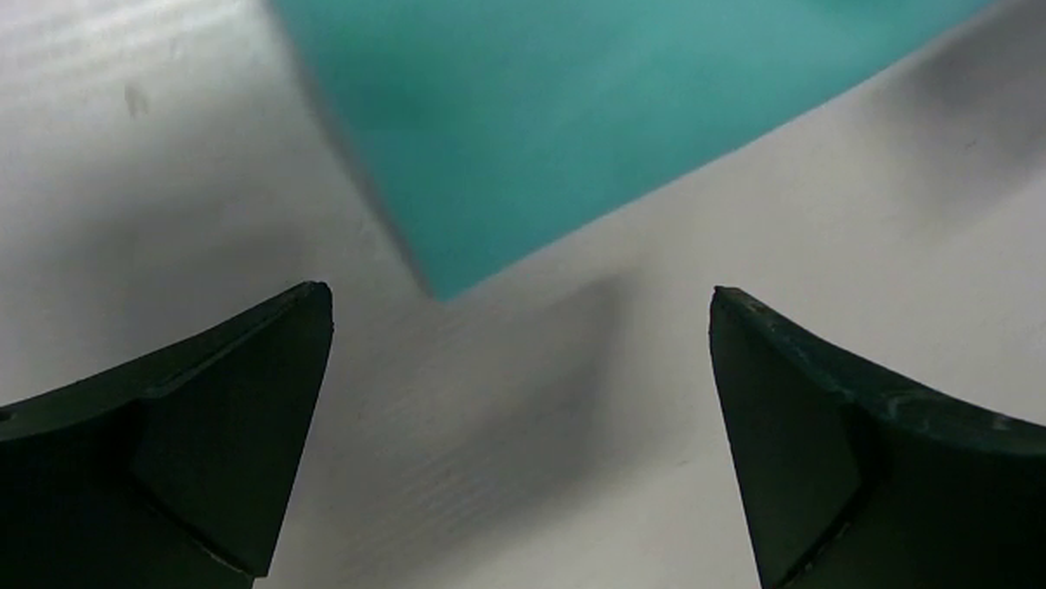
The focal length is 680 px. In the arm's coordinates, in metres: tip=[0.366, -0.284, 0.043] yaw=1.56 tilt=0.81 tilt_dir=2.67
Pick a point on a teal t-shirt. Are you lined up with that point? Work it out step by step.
Teal t-shirt: pixel (624, 11)
Spot straight below the gripper: (478, 275)
Gap right in the picture ≈ 0.037 m
Gap up in the picture ≈ 0.065 m
Picture right, in the arm's axes = (cos(yaw), sin(yaw)) = (cos(1.56), sin(1.56)) = (0.011, 1.000)
Picture up, in the arm's axes = (-sin(yaw), cos(yaw)) = (-1.000, 0.011)
Move = gap right * picture right + gap up * picture up = 0.037 * (0.011, 1.000) + 0.065 * (-1.000, 0.011) = (-0.065, 0.038) m
New position = tip + move = (0.366, -0.284) + (-0.065, 0.038) = (0.301, -0.246) m
Distance to move = sqrt((-0.065)^2 + 0.038^2) = 0.075 m
Lined up (within 0.02 m)? 0.075 >= 0.02, so no
